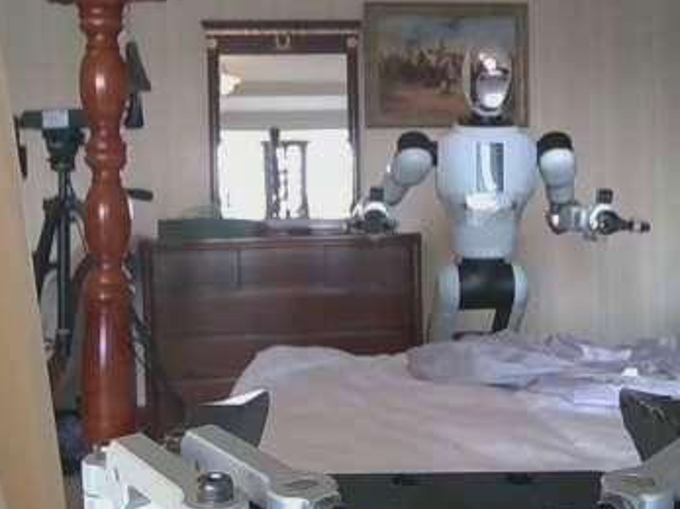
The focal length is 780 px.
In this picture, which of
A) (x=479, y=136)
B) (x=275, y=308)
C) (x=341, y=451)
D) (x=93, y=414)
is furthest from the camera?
(x=275, y=308)

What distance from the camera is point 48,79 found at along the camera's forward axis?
3.674 m

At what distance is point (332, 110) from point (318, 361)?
85.78 inches

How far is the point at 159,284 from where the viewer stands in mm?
3237

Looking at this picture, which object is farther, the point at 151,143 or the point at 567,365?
the point at 151,143

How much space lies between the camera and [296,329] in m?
3.273

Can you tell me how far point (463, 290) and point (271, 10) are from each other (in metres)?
2.055

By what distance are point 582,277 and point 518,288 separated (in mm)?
1641

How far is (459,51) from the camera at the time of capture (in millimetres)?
3724

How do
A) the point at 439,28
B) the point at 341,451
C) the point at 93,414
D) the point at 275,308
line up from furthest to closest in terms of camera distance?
1. the point at 439,28
2. the point at 275,308
3. the point at 93,414
4. the point at 341,451

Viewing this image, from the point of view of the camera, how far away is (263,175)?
3664 mm

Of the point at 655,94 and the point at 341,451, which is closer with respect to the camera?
the point at 341,451

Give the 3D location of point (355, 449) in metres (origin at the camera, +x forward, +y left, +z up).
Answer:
(1.028, -0.023, -0.257)

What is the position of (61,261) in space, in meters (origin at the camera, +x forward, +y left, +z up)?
(2.191, 0.759, -0.017)

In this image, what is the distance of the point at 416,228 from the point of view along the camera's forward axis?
368.1cm

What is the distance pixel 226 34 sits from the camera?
3625mm

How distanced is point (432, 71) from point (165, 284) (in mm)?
1602

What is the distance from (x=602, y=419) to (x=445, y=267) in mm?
1145

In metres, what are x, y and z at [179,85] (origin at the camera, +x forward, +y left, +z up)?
(3.659, 0.744, 0.794)

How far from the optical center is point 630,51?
3.720m

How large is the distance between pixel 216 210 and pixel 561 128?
1.734 meters

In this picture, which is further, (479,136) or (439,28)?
(439,28)

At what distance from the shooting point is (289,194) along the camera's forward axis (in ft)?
12.042
